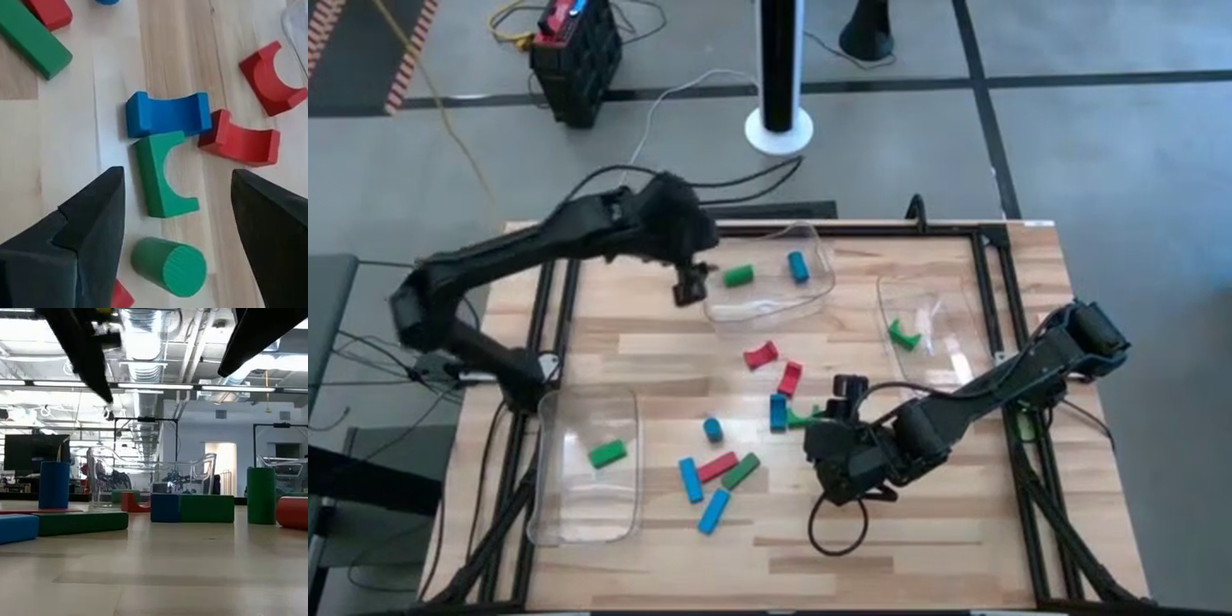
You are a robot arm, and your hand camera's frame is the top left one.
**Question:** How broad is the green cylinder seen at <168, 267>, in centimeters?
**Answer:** 2.8 cm.

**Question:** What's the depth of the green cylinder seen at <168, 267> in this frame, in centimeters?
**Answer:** 19.4 cm.

